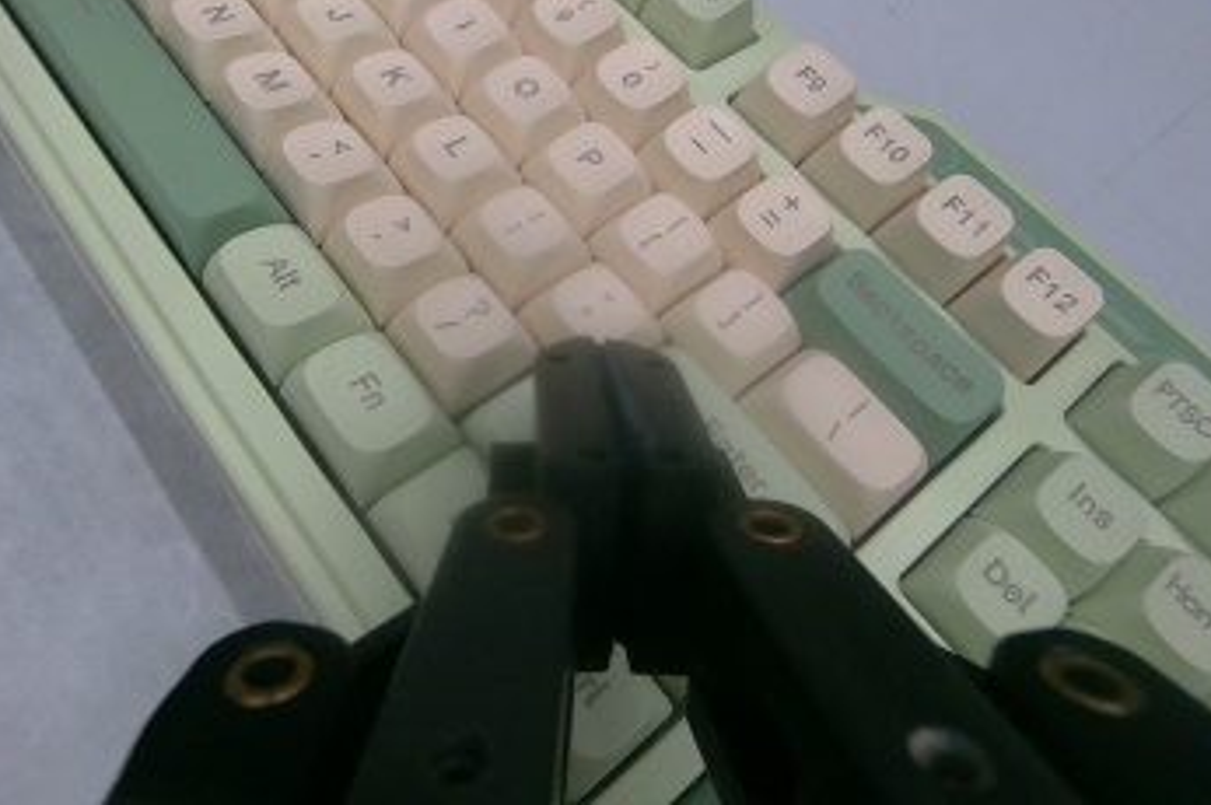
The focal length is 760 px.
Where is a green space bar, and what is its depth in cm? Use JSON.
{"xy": [208, 201], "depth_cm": 11.8}
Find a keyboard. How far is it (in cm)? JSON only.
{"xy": [393, 173], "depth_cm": 13.1}
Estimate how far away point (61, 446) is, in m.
0.124
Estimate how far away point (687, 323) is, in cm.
12.2
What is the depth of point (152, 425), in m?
0.128
